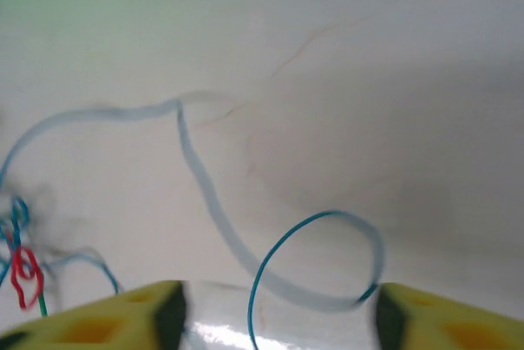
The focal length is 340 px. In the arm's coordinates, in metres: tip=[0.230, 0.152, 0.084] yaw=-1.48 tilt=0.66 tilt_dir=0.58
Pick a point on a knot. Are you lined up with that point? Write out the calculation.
Knot: at (22, 267)
Going straight down, the gripper lands at: (332, 262)
Error right in the picture: about -0.224 m
Error up in the picture: about -0.017 m
Picture right, in the arm's axes = (cos(yaw), sin(yaw)) = (cos(-1.48), sin(-1.48)) = (0.091, -0.996)
Picture up, in the arm's axes = (-sin(yaw), cos(yaw)) = (0.996, 0.091)
Move = error right * picture right + error up * picture up = -0.224 * (0.091, -0.996) + (-0.017) * (0.996, 0.091) = (-0.037, 0.222) m
Goal = tip + move = (0.230, 0.152) + (-0.037, 0.222) = (0.193, 0.374) m
Length of the move = sqrt((-0.037)^2 + 0.222^2) = 0.225 m
Lined up (within 0.02 m)? 0.225 >= 0.02, so no
